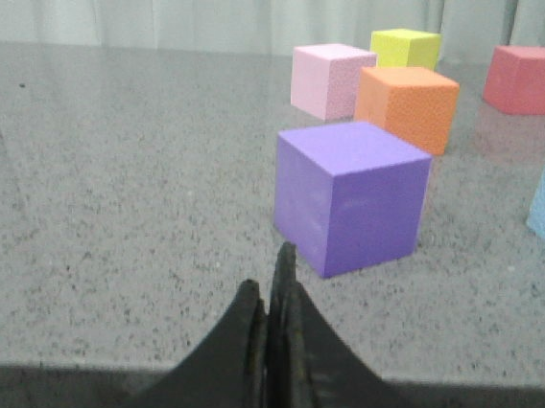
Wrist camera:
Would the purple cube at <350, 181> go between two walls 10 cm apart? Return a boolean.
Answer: true
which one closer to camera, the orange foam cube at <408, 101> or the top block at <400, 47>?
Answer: the orange foam cube
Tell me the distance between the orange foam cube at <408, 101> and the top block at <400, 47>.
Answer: about 23.9 cm
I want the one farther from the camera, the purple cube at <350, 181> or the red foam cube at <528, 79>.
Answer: the red foam cube
